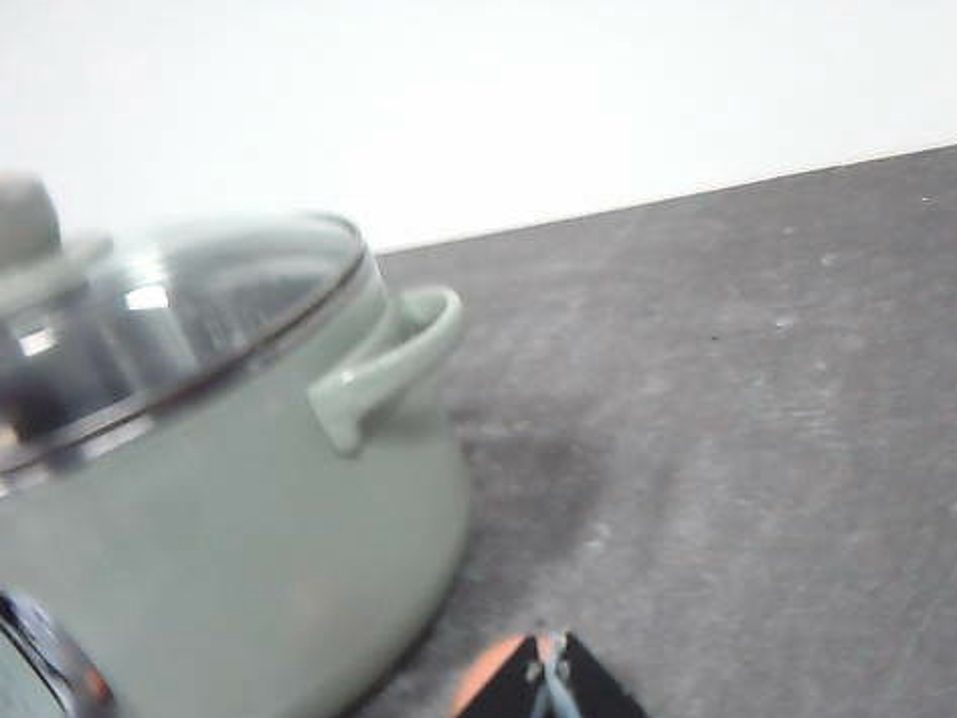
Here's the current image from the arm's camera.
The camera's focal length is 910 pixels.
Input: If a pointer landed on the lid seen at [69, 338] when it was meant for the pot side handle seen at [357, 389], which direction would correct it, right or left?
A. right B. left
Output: A.
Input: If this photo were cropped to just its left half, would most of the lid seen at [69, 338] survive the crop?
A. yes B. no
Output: A.
